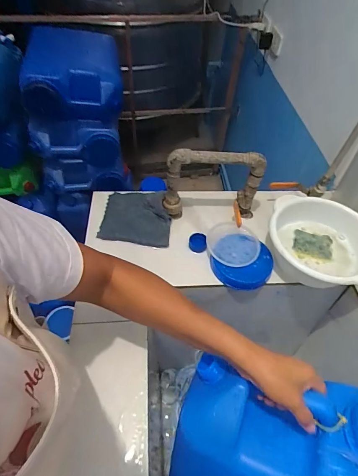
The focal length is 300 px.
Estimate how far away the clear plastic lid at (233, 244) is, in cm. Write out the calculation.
Edges: (206, 244), (260, 244)
Physical span ≈ 11.0 cm
Span in pixels = 260 − 206 = 54 px
Depth = focal length × physical span / span in pixels = 300 × 11.0 / 54 = 61.1 cm
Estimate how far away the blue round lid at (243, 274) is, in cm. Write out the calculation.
Edges: (213, 273), (272, 257)
Physical span ≈ 12.2 cm
Span in pixels = √((272 − 213)² + (273 − 257)²) = 61 px
Depth = focal length × physical span / span in pixels = 300 × 12.2 / 61 = 60.0 cm
